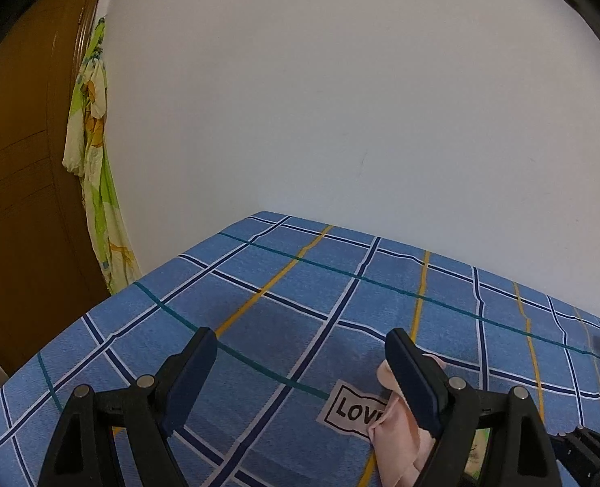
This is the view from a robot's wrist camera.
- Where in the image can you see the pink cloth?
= (399, 450)
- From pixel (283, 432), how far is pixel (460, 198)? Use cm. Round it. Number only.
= 33
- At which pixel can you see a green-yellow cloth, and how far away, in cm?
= (95, 154), 68 centimeters
